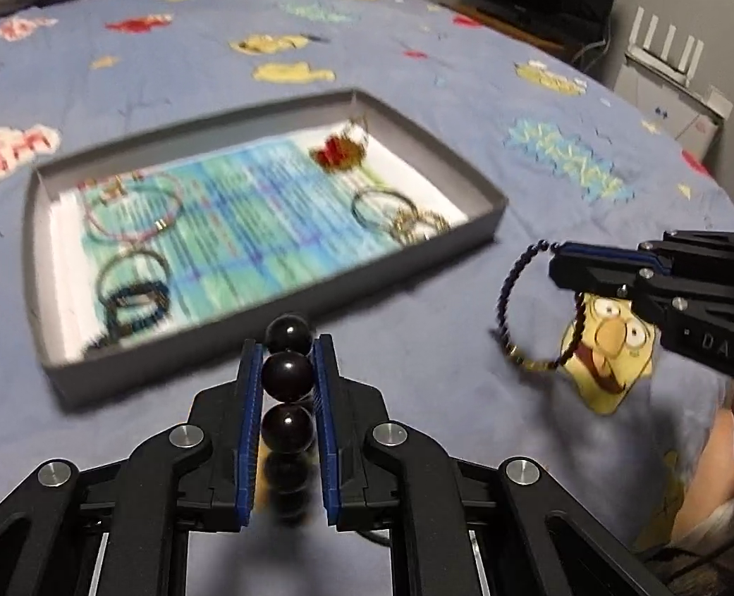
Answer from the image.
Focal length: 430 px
### Let me know the depth of the grey tray @ [219, 344].
Options: 10.5 centimetres | 20.2 centimetres
20.2 centimetres

### how far pixel [170, 1] from the grey tray @ [219, 344]
Options: 45.3 centimetres | 22.9 centimetres | 11.6 centimetres | 89.7 centimetres
89.7 centimetres

### Distance of pixel [53, 44] from the lens?
Options: 48.5 centimetres | 74.3 centimetres
48.5 centimetres

### From the camera's viewpoint, is pixel [170, 1] closer in than pixel [449, 347]?
Options: No | Yes
No

### Tell me the distance from the viewpoint to pixel [180, 528].
Options: 6.4 centimetres | 11.7 centimetres
6.4 centimetres

### the depth at pixel [229, 535]?
Options: 22.5 centimetres | 15.9 centimetres | 45.1 centimetres | 31.8 centimetres
15.9 centimetres

### Pixel [53, 44] is how far from pixel [180, 528]?
Options: 78.3 centimetres | 23.6 centimetres | 43.0 centimetres | 142.6 centimetres
78.3 centimetres

